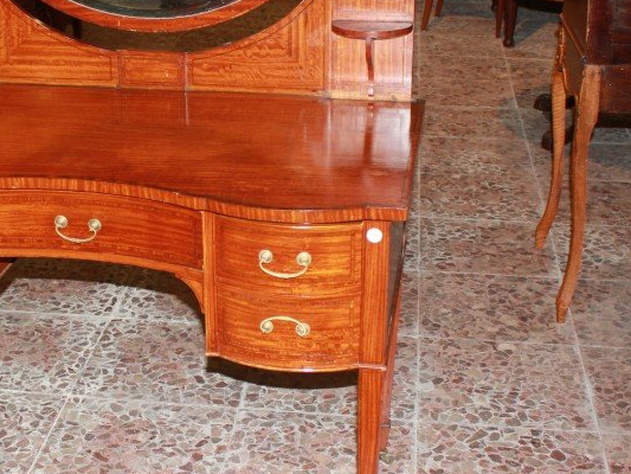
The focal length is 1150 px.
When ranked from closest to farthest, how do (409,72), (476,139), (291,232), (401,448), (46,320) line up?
1. (291,232)
2. (409,72)
3. (401,448)
4. (46,320)
5. (476,139)

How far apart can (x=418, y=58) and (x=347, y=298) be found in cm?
417

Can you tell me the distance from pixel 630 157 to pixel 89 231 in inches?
120

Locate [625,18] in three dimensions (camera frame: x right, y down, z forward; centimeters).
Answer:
(77, -55, 295)

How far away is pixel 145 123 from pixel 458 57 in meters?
3.94

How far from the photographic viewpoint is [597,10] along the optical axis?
2.95m

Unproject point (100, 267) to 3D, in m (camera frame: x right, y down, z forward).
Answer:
(-0.68, 0.10, 3.60)

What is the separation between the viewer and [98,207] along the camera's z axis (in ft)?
6.74

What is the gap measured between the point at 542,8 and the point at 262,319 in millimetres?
5536

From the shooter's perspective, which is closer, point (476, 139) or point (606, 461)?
point (606, 461)

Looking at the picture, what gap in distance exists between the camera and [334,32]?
229cm

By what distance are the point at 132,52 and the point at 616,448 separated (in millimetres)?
1437

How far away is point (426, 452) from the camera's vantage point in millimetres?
2723

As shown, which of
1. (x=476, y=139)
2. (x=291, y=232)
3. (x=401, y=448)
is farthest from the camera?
(x=476, y=139)

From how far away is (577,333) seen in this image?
3.28 metres

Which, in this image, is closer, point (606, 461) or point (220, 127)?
point (220, 127)

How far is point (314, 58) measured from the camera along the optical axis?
7.74 feet

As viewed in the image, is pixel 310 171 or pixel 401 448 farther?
pixel 401 448

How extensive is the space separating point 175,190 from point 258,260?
0.19 meters

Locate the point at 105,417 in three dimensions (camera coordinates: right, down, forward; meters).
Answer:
(-0.52, 0.45, 2.82)

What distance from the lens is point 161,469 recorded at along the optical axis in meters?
2.63

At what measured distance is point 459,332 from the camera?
3.26 meters

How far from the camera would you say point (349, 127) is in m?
2.24
